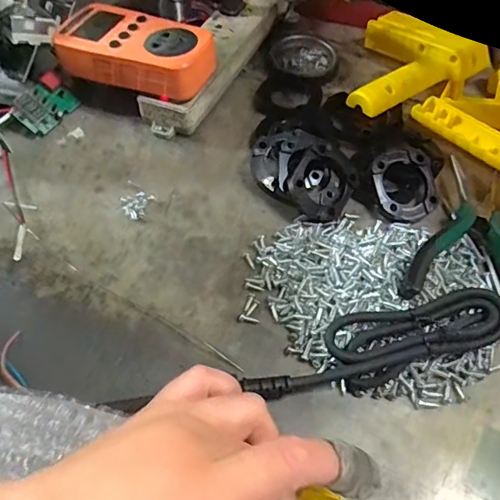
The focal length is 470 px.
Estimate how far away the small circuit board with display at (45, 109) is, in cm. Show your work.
Endpoints: (23, 126), (63, 86)
Physical size ≈ 4.8 cm
Size in pixels = √((63 - 23)² + (126 - 86)²) = 57 px
Distance = focal length × physical size / size in pixels = 470 × 4.8 / 57 = 39.6 cm
